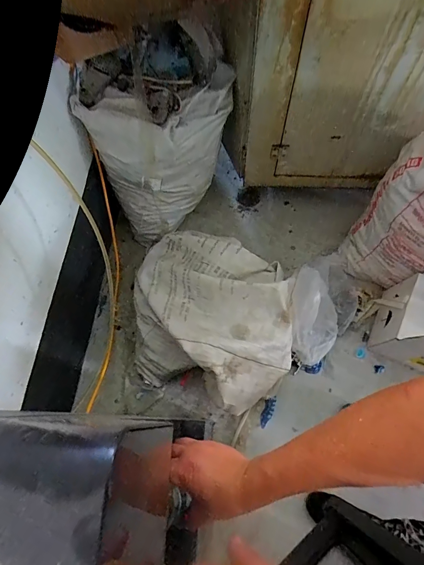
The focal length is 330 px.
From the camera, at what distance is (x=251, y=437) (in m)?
1.021

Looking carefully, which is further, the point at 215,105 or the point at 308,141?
the point at 308,141

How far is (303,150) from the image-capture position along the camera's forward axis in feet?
3.443

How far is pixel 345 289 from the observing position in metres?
1.130

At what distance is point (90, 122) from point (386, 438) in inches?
37.10

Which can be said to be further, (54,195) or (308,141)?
(308,141)

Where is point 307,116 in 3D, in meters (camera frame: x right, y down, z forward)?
(0.259, -0.451, 0.901)

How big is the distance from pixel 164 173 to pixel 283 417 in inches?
32.62

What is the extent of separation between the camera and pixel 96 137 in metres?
0.917

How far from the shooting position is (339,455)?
29.9 cm

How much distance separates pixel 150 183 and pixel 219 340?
50.0cm

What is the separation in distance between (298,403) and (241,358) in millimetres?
326

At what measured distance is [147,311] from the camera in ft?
3.254

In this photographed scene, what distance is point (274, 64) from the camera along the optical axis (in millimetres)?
778

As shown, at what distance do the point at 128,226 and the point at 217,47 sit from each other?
63.3 cm

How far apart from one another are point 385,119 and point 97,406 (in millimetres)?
1180

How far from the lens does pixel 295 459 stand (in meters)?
0.327

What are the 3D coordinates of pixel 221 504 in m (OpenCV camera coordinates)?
(0.011, 0.246, 0.367)

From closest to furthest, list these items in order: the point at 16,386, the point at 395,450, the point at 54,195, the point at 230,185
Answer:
the point at 395,450
the point at 16,386
the point at 54,195
the point at 230,185

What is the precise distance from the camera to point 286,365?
0.944 metres

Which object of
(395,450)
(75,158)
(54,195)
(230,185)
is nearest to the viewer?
(395,450)

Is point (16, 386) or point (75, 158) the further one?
point (75, 158)

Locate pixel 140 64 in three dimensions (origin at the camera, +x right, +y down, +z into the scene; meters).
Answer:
(-0.190, -0.577, 0.879)
